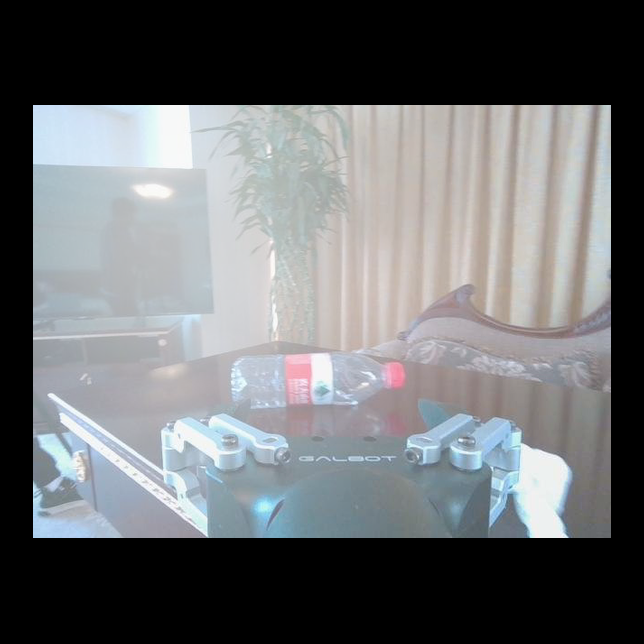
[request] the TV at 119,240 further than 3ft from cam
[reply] Yes.
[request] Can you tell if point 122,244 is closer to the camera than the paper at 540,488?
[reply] No.
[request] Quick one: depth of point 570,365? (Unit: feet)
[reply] 4.2ft.
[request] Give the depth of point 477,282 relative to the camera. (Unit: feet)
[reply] 6.9ft.
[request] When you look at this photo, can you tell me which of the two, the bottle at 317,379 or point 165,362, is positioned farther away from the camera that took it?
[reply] Point 165,362.
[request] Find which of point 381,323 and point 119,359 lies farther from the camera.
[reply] Point 381,323.
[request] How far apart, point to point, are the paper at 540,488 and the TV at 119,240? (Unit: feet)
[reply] 8.2ft.
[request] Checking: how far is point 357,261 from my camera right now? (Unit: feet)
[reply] 8.6ft.
